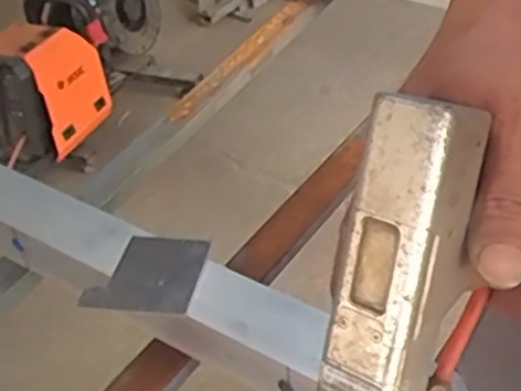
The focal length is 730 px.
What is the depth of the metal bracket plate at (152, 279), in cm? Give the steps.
Edges: (78, 304), (209, 244)
Real size: about 10.5 cm
Size in the image = sqrt((209 - 78)^2 + (304 - 244)^2) = 144 px
Depth = focal length * real size / size in the image = 730 * 10.5 / 144 = 53.2 cm
